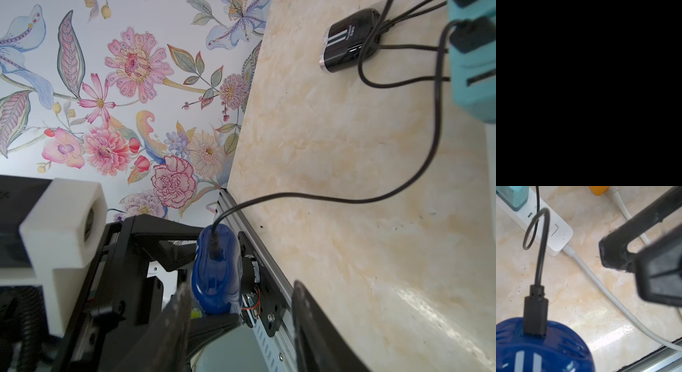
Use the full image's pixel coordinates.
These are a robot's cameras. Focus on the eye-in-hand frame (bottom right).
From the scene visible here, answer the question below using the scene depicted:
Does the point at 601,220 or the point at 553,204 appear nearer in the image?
the point at 553,204

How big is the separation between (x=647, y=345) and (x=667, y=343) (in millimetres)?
27

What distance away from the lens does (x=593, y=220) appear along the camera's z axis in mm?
283

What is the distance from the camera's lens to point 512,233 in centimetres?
23.2

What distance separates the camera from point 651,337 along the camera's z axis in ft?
0.97

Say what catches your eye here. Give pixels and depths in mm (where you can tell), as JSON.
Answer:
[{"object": "white power strip", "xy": [543, 221]}, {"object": "black plug", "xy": [535, 311], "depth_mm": 68}]

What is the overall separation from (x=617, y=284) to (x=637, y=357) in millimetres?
104

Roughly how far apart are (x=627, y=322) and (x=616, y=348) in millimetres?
39

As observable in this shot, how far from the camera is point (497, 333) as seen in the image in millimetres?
62

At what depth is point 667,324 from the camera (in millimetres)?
310

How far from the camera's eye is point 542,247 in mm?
84

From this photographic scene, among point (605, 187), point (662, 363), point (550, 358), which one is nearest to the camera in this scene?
point (550, 358)

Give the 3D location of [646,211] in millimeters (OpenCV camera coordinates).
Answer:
(28, -34, 108)

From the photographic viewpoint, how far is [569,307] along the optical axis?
0.25 metres

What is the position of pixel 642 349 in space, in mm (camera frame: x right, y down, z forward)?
(73, 98, 291)

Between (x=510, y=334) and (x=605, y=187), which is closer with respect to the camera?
(x=510, y=334)

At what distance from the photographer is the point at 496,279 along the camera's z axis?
0.712 ft

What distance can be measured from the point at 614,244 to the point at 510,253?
174mm
